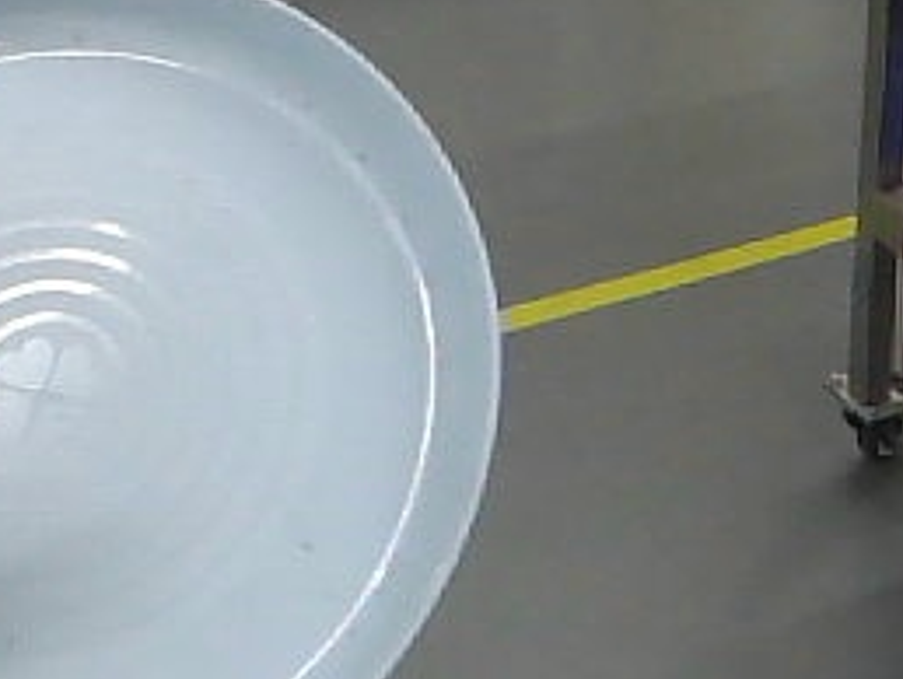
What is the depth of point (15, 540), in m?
0.341
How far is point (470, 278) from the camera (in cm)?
36.0
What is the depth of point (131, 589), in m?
0.339
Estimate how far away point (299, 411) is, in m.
0.356
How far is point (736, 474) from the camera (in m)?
2.102
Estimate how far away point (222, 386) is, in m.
0.356
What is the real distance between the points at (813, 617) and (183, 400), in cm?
161.5
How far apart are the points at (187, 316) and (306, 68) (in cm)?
5.9
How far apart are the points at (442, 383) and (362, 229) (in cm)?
3.9
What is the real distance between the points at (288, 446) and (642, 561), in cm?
163.2
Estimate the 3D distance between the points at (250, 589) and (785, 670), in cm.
157.4
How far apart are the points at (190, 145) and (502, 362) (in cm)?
8.7
